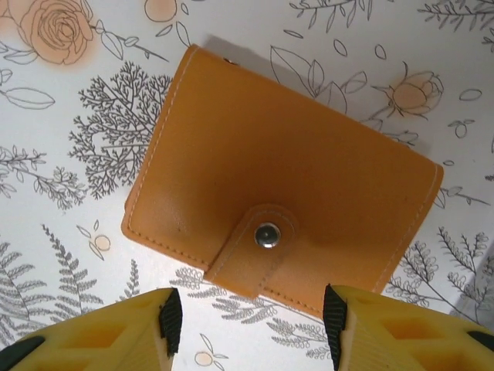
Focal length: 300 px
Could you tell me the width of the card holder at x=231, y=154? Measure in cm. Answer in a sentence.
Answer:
To fit around the card holder at x=231, y=154, the fingers should spread 10.2 cm.
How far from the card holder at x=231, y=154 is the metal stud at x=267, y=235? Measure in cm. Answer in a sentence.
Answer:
The 3D distance between the metal stud at x=267, y=235 and the card holder at x=231, y=154 comes to 3.1 cm.
